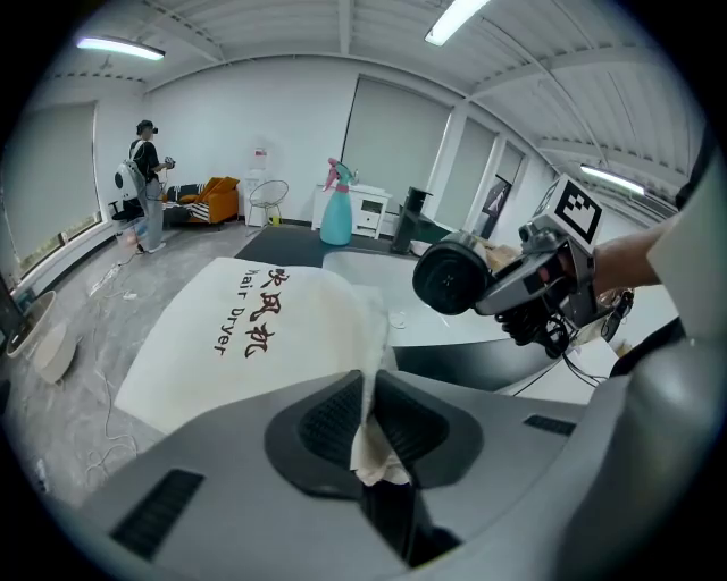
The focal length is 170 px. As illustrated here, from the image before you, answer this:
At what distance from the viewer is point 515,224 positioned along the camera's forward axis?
283.9 centimetres

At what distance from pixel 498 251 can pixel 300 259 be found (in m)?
3.169

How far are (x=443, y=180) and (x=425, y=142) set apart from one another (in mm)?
693

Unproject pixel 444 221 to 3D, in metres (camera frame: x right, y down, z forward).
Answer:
(1.501, -1.265, 2.887)

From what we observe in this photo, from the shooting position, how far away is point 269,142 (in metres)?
1.837

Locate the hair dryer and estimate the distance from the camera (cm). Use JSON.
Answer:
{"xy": [454, 272], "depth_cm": 14.0}

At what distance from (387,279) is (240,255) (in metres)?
0.361

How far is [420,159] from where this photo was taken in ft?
7.495

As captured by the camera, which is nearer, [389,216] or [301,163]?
[301,163]

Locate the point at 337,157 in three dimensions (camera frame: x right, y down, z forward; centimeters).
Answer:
(-37.9, -195.4, 213.4)

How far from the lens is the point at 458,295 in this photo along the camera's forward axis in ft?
0.486

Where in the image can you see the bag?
(245, 339)

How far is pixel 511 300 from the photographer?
0.463 feet

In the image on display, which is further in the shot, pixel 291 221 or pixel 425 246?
pixel 291 221

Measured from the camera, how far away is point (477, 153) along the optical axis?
2169 millimetres

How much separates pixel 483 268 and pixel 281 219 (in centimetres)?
303.9

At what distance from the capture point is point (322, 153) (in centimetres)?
207.2

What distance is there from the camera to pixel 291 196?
7.740 ft

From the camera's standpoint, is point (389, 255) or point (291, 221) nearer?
point (389, 255)
